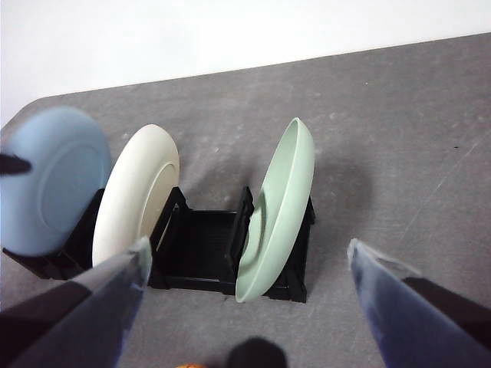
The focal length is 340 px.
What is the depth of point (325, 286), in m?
0.39
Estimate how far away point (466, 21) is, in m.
0.62
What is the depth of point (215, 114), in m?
0.69
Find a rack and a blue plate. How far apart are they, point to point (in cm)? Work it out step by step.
Rack: at (199, 254), depth ≈ 46.8 cm
Blue plate: at (50, 180), depth ≈ 40.7 cm
Offset in the image plane ≈ 19.3 cm
Depth offset = 46.8 − 40.7 = 6.1 cm
Total distance = √(offset in the image plane² + depth offset²) = √(19.3² + 6.1²) = 20.2 cm
